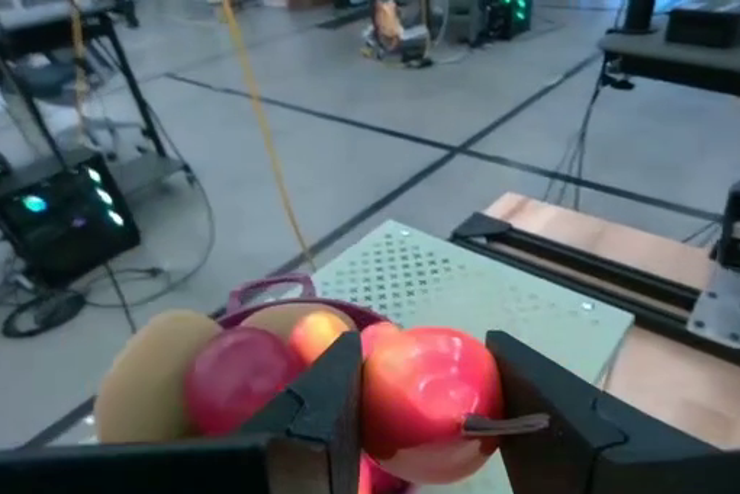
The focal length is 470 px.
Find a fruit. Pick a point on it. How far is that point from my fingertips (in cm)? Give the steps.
Where the fingertips would meet: at (427, 348), depth ≈ 11.0 cm
Fruit: at (430, 385), depth ≈ 8.3 cm
Ahead = object depth - fingertip depth = 8.3 - 11.0 = -2.7 cm
Right of the fingertips ≈ -0.2 cm
Down from the fingertips ≈ 0.2 cm
Distance = √(ahead² + right² + down²) = √((-2.7)² + (-0.2)² + 0.2²) = 2.7 cm
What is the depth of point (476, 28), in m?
4.182
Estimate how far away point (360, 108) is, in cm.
345.9
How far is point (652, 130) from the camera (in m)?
2.741
